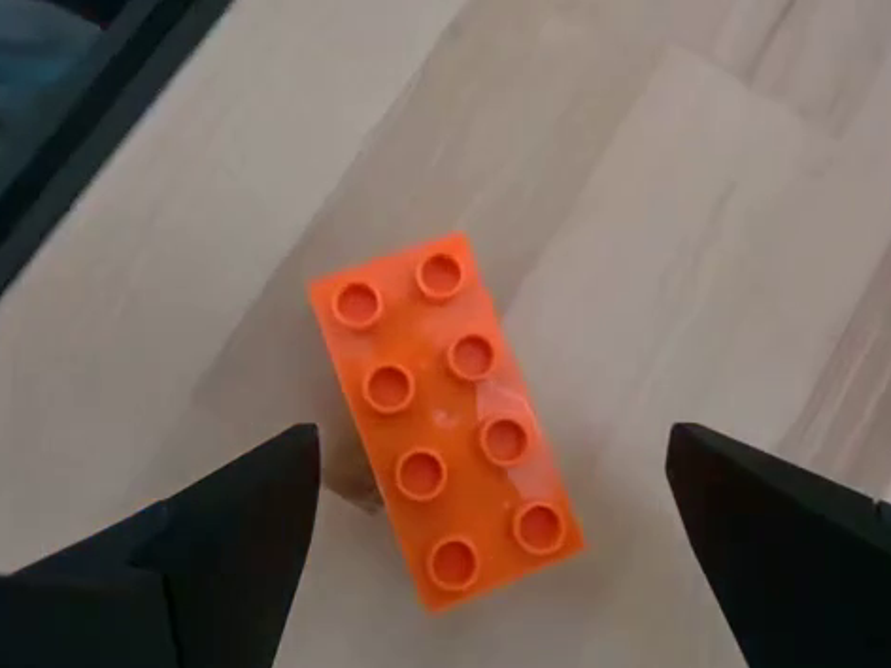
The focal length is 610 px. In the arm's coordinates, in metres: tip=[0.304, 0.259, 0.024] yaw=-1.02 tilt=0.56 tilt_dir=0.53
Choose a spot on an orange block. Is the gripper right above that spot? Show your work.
Orange block: at (484, 525)
Going straight down, the gripper lands at: (494, 448)
Gap right in the picture ≈ -0.002 m
Gap up in the picture ≈ -0.013 m
Picture right, in the arm's axes = (cos(yaw), sin(yaw)) = (cos(-1.02), sin(-1.02)) = (0.523, -0.852)
Picture up, in the arm's axes = (-sin(yaw), cos(yaw)) = (0.852, 0.523)
Move = gap right × picture right + gap up × picture up = -0.002 × (0.523, -0.852) + (-0.013) × (0.852, 0.523) = (-0.012, -0.005) m
Goal = tip + move = (0.304, 0.259) + (-0.012, -0.005) = (0.292, 0.254) m
Length of the move = √((-0.012)² + (-0.005)²) = 0.013 m
Lined up (within 0.02 m)? 0.013 < 0.02, so yes
